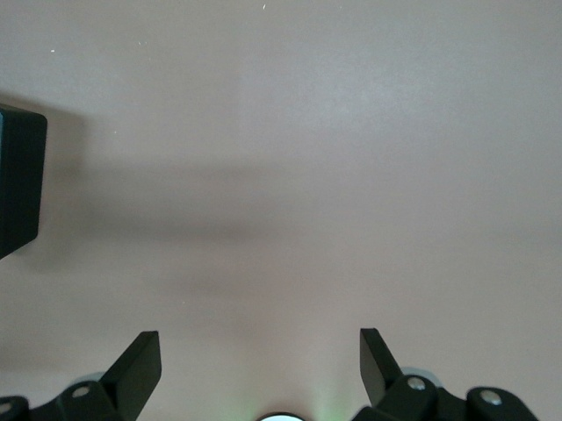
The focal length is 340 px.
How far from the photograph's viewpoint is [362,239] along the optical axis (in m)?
0.588

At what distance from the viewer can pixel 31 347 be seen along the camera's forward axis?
67.0 centimetres

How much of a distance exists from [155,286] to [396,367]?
58.5 cm

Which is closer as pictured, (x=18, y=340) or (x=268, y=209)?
(x=268, y=209)

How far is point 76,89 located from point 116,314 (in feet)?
1.332

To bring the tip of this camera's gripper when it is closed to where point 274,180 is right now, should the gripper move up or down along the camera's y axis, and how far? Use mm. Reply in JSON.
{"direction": "up", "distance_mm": 112}

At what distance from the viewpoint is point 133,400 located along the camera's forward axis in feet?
0.404

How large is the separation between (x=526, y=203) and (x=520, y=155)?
83 mm

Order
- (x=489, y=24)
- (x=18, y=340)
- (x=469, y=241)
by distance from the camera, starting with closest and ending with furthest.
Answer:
(x=489, y=24) → (x=469, y=241) → (x=18, y=340)

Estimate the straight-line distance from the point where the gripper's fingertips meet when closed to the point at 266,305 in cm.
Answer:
47.8

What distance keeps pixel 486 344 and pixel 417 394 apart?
66.1 cm

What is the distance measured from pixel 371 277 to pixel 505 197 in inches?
10.16

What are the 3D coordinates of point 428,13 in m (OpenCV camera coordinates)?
(0.215, -0.293, 0.496)

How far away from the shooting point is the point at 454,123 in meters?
0.534

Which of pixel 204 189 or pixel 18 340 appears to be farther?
pixel 18 340

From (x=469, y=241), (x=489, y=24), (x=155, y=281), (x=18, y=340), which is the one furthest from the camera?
(x=18, y=340)

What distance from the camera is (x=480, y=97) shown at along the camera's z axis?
1.713ft

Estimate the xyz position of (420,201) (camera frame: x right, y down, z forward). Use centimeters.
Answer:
(22.9, -1.8, 56.7)

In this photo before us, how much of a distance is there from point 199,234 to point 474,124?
0.487 m

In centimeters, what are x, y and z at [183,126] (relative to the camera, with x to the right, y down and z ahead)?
(-16.3, -13.8, 55.0)

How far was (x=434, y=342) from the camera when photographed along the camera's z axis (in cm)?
63.4

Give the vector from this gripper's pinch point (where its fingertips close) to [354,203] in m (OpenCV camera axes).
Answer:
(0.130, -0.075, 0.408)

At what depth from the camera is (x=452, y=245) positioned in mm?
584

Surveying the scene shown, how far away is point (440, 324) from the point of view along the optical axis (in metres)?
0.623

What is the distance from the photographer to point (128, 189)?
0.580 metres

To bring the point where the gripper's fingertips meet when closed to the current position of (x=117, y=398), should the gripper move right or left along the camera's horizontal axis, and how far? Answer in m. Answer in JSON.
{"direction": "left", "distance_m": 0.045}
